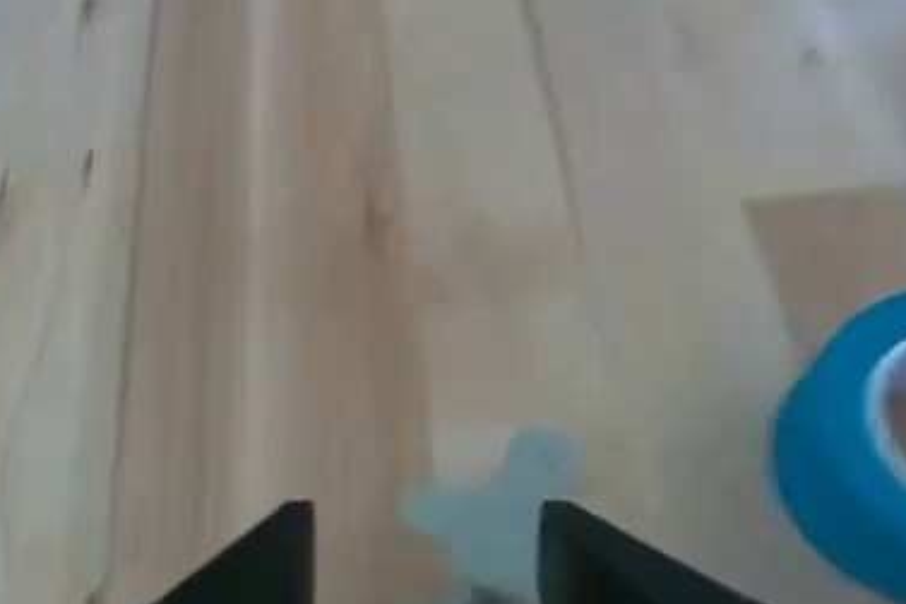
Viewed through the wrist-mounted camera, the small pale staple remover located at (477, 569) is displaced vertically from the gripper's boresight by 0.03 metres down.
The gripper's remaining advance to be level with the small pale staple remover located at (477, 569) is 0.04 metres.
